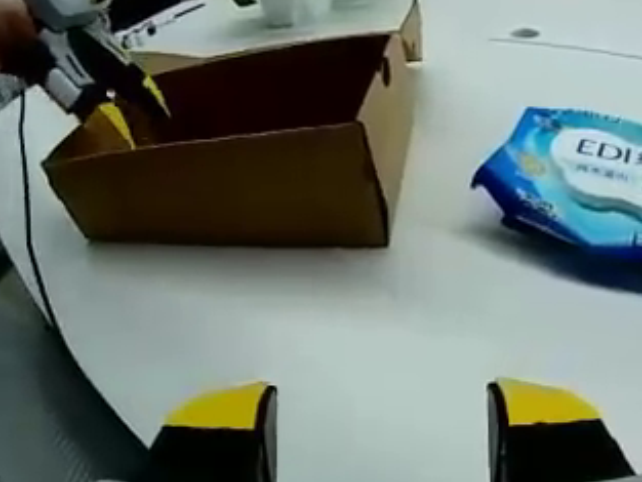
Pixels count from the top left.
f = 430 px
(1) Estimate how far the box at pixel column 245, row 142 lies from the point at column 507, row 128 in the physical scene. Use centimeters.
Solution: They're about 23 centimetres apart.
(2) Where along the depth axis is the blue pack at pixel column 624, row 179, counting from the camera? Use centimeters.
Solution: Maybe 21 centimetres.
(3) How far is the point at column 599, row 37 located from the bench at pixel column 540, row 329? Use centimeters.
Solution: approx 46 centimetres
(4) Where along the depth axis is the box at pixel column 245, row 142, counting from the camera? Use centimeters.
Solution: That's 24 centimetres.
